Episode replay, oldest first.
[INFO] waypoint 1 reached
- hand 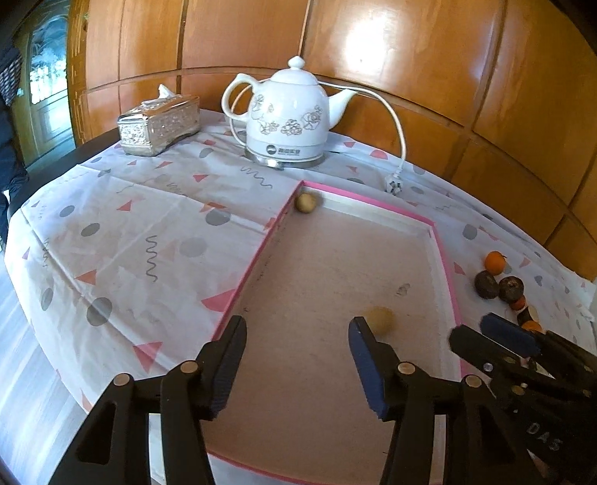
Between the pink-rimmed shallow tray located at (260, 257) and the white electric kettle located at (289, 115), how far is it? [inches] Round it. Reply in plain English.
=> roughly 10 inches
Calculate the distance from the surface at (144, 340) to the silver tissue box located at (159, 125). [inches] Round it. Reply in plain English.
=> roughly 16 inches
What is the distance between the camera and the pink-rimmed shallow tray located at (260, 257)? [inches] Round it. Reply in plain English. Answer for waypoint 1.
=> I'd say 8 inches.
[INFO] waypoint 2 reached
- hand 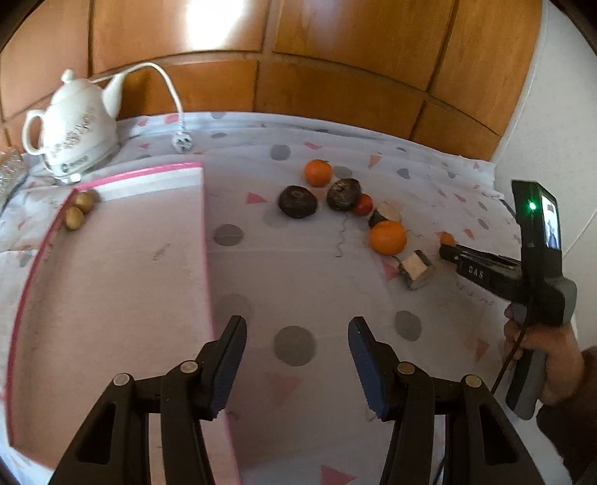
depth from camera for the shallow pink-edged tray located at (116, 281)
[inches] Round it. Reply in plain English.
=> Somewhere near 6 inches.
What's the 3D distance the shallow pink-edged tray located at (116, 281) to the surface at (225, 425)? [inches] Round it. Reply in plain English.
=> Best guess: 6 inches.
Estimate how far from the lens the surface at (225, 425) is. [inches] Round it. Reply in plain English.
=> Estimated at 4 inches.
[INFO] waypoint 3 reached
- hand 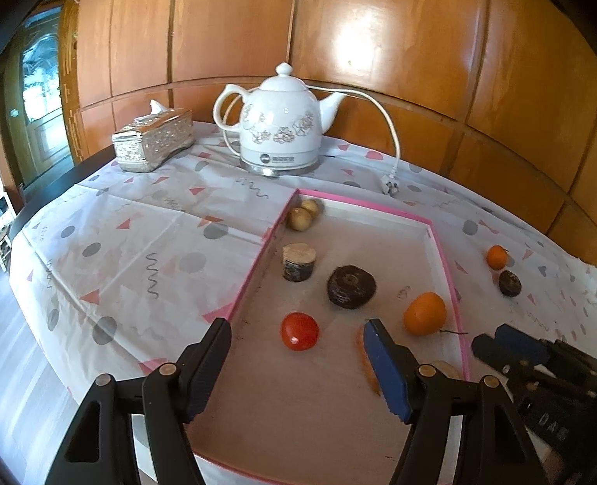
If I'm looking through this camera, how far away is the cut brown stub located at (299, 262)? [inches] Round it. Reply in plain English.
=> About 8 inches.
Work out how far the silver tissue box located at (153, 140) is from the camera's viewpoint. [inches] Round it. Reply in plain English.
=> It's roughly 15 inches from the lens.
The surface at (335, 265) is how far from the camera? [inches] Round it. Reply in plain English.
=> The camera is 10 inches from the surface at (335, 265).
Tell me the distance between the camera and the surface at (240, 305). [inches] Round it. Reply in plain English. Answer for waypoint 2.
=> Estimated at 7 inches.
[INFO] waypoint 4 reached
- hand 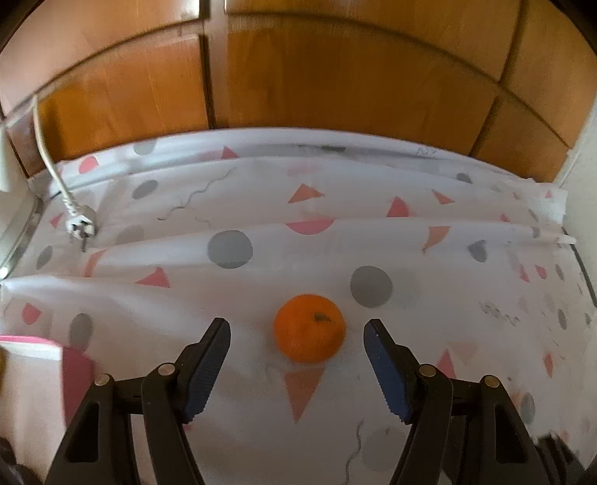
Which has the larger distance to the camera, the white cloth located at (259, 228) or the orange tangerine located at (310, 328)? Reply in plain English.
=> the white cloth
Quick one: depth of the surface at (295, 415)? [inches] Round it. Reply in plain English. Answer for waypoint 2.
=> About 5 inches.
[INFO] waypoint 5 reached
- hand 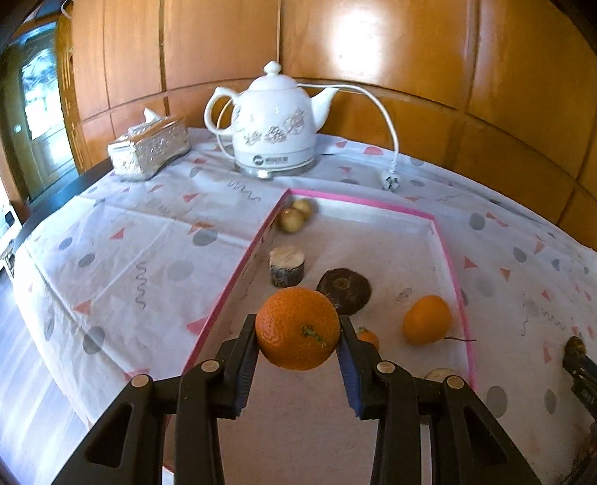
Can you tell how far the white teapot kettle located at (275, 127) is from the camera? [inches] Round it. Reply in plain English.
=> Roughly 13 inches.
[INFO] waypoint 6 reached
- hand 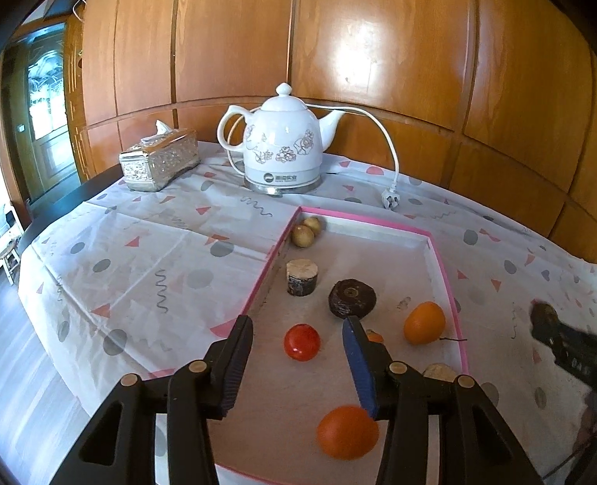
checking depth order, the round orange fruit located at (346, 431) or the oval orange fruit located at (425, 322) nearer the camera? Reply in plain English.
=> The round orange fruit, it seems.
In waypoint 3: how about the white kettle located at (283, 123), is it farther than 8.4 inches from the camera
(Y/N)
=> Y
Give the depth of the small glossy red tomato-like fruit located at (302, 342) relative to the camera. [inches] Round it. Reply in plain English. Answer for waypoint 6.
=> Estimated at 6 inches.
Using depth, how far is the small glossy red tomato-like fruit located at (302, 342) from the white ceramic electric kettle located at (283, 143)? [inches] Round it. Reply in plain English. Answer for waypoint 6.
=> Roughly 12 inches.
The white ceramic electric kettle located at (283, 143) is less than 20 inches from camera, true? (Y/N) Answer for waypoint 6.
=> Y
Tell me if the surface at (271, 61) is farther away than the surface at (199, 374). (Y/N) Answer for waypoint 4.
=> Y
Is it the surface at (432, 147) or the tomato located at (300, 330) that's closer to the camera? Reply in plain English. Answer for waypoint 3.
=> The tomato located at (300, 330) is closer to the camera.
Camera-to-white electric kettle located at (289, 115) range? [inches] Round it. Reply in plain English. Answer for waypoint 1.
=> Close to 13 inches.
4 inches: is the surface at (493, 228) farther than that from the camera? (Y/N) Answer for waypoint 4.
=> Y
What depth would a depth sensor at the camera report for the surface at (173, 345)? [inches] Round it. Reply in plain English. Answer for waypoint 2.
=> The depth is 5 inches.
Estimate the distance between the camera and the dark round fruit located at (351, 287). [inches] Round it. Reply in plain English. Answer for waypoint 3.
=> Roughly 8 inches.
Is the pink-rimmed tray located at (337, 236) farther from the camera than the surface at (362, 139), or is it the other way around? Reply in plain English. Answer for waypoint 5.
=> The surface at (362, 139) is further.
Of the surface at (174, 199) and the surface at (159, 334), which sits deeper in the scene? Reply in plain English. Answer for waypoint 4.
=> The surface at (174, 199) is the more distant one.
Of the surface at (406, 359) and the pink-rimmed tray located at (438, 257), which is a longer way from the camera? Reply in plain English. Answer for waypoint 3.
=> The pink-rimmed tray located at (438, 257), I'd say.
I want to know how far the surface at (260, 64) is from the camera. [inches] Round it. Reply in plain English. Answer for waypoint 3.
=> I'd say 17 inches.
